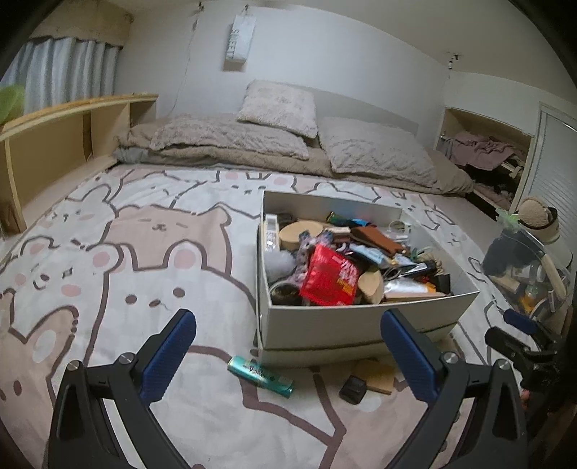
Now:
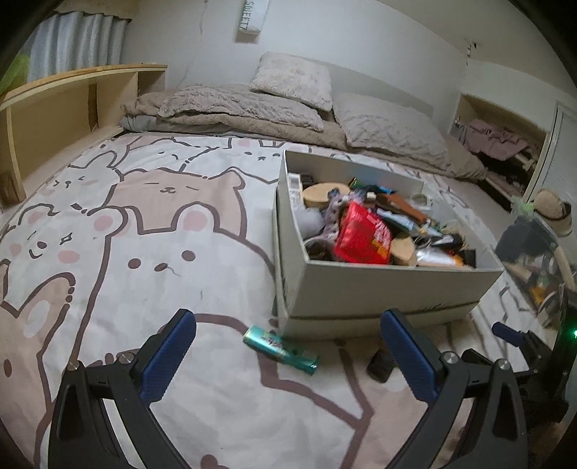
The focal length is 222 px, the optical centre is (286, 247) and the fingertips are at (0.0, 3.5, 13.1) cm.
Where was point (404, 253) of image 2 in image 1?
[370, 287]
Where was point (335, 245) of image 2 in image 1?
[301, 287]
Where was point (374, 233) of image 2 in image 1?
[339, 272]
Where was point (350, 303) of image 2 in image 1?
[317, 337]
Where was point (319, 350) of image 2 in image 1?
[294, 376]
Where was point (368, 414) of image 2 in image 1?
[340, 432]
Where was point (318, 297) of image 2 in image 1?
[286, 334]
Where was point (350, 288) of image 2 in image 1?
[313, 325]
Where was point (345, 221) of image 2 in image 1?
[311, 264]
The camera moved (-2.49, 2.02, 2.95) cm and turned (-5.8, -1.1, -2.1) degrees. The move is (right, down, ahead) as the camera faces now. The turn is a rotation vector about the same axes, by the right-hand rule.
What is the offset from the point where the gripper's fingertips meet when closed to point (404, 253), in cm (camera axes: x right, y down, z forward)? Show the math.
In image 1: (370, 287)
Lens distortion: too large to triangulate
Depth ≈ 21.1 cm
Right of the camera ≈ 12.5 cm
Down from the camera ≈ 0.6 cm
From the fingertips = (right, down, depth) - fingertips = (12.5, 0.6, 21.1) - (0.0, 3.5, 13.1) = (12.5, -2.9, 8.0) cm
Would closing now pinch that exact spot? no
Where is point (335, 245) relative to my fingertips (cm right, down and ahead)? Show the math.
In image 1: (301, 287)
Lens distortion: small
With the camera's turn undone = (301, 287) rotated by (5.8, 1.1, 2.1) degrees = (304, 265)
Disparity in x = 304 - 335 = -31 px
Pixels from centre = 304 - 286 = 18 px
Depth = (focal length · move right - pixels from centre · move ahead) / disparity = (222 · (-2.49) - 18 · 2.95) / (-31) = (-552.78 - 53.1) / (-31) = -605.88 / (-31) = 19.5 cm
Right of the camera = (x - centre x) · depth / focal length = (335 - 286) · 19.5 / 222 = 4.3 cm
Down from the camera = (y - centre y) · depth / focal length = (245 - 247) · 19.5 / 222 = -0.2 cm
From the fingertips = (right, down, depth) - fingertips = (4.3, -0.2, 19.5) - (0.0, 3.5, 13.1) = (4.3, -3.7, 6.4) cm
Would closing now pinch that exact spot? no
